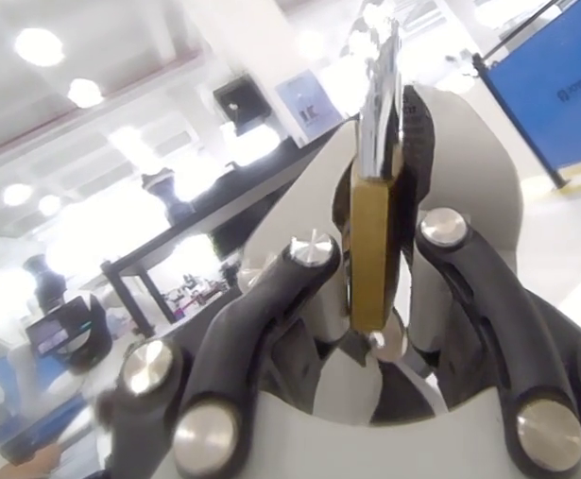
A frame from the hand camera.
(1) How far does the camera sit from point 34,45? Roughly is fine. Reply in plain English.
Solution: Seen from the camera, point 34,45 lies at a depth of 3.8 meters.
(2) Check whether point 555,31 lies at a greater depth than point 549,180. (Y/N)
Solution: N
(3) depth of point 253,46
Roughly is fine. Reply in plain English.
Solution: From where the picture was taken, point 253,46 is about 3.1 meters away.
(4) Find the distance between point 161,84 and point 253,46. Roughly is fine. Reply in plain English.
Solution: As the crow flies, point 161,84 to point 253,46 is 2.4 meters.
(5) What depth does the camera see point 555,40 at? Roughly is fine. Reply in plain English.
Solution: From where the picture was taken, point 555,40 is about 2.4 meters away.
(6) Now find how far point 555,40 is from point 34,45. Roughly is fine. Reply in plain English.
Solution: The direct distance between point 34,45 and point 555,40 works out to 4.0 meters.
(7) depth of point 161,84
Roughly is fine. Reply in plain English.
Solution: From the lens, point 161,84 is about 5.2 meters away.
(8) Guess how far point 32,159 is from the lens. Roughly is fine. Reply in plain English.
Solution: The estimated depth of point 32,159 from the camera is 5.4 meters.
